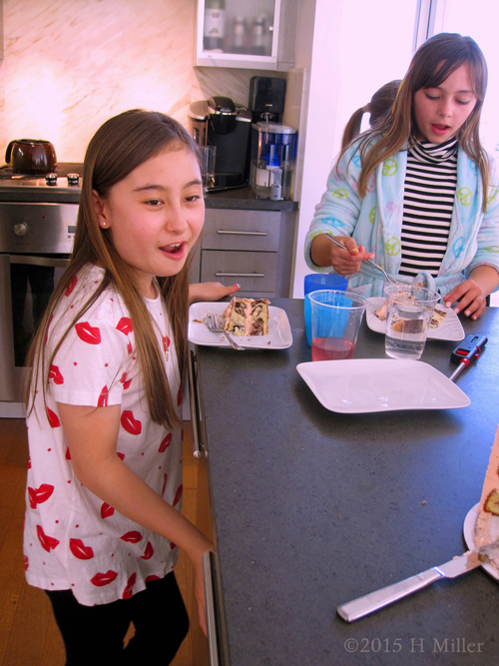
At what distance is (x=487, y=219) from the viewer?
5.11 ft

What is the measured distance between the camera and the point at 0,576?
1.66 meters

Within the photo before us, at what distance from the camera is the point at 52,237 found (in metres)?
2.38

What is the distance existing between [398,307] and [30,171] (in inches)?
85.2

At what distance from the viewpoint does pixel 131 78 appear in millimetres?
2887

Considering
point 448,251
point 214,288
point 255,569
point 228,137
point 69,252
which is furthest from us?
point 228,137

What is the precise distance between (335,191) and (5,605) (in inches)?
59.6

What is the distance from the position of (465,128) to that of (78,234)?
3.68 ft

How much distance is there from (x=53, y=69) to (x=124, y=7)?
0.47 metres

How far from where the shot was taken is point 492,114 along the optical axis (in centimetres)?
239

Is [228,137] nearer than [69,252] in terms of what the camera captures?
No

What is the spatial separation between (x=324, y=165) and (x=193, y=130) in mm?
796

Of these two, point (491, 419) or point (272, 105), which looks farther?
point (272, 105)

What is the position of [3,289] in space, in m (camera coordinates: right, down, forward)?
(-1.08, -0.19, 2.43)

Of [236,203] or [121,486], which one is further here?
[236,203]

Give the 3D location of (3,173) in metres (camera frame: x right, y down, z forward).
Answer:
(-1.15, -0.74, 2.59)

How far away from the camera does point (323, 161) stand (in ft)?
8.24

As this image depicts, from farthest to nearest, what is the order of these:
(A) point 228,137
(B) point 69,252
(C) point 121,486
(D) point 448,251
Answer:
(A) point 228,137, (B) point 69,252, (D) point 448,251, (C) point 121,486

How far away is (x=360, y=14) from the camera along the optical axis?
2424mm

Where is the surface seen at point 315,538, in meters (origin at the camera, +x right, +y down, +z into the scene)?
(0.07, 0.21, 0.56)

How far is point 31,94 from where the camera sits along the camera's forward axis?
2830 millimetres

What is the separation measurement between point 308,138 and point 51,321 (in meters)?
1.92

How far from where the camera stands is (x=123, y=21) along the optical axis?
2812 mm
